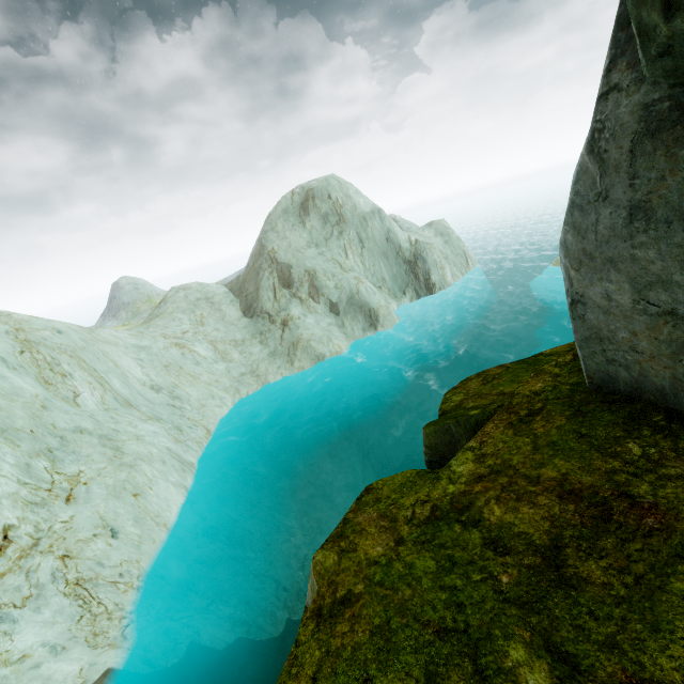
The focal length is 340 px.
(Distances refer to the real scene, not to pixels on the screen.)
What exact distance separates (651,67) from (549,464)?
313 cm

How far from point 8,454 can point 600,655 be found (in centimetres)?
1599

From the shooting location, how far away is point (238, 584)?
13430mm

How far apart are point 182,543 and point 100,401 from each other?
293 inches

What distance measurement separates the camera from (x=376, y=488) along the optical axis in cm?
437

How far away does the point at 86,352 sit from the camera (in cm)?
1688

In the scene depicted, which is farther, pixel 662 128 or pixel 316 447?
pixel 316 447

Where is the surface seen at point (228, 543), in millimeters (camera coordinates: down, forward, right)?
(8758, 14867, -4948)

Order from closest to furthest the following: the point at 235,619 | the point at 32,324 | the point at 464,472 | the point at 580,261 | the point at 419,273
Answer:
the point at 580,261 < the point at 464,472 < the point at 235,619 < the point at 32,324 < the point at 419,273

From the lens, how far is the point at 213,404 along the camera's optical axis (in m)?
21.5

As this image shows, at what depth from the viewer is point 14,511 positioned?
1077 centimetres

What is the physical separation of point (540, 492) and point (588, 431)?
86cm

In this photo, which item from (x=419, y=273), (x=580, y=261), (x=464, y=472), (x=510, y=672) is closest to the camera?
(x=510, y=672)

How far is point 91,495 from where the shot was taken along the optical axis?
1234 cm

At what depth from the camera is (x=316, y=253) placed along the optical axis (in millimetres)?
30594

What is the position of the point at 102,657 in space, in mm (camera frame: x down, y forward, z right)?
(8506, 9211, -6462)

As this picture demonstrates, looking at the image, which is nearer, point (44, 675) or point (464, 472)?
point (464, 472)

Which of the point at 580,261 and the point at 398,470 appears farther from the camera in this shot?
the point at 398,470

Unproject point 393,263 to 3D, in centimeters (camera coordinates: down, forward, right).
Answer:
(-785, 3416, 518)

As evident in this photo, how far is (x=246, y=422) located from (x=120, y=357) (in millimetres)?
8198

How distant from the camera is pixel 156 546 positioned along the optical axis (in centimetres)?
1261

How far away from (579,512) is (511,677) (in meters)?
1.35

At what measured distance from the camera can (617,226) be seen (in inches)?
118
